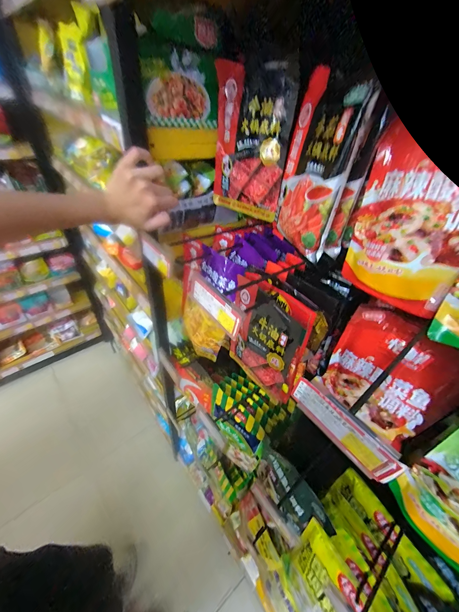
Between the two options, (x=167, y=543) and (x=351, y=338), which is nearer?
(x=351, y=338)

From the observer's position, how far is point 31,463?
145.6 centimetres

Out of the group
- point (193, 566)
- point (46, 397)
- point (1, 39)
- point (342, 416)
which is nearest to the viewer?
point (342, 416)

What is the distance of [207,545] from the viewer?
1.049 metres

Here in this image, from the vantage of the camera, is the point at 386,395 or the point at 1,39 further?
the point at 1,39

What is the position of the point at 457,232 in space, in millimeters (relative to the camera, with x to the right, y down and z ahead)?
(263, -85, 281)

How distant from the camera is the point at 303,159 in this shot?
359 millimetres

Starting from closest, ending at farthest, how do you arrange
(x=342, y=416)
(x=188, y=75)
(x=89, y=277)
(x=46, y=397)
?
(x=342, y=416)
(x=188, y=75)
(x=89, y=277)
(x=46, y=397)

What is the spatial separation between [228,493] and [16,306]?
1.382 metres

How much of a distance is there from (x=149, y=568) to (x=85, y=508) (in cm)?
43.7

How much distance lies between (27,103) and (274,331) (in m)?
1.252

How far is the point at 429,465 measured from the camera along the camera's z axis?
0.360 metres

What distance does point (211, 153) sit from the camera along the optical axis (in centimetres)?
48.8

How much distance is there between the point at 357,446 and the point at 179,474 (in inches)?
53.63

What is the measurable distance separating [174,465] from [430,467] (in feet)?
4.204

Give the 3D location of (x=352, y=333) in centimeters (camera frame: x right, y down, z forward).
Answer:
(21.4, 4.8, 42.3)

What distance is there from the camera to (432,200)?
29.0cm

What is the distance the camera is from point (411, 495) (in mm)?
385

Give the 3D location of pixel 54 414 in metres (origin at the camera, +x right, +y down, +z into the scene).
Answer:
(-1.181, 0.733, 1.643)

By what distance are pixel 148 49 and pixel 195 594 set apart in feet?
5.492

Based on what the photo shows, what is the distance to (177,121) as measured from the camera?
17.27 inches

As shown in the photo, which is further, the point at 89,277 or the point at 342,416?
the point at 89,277

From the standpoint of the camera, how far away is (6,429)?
4.960 feet
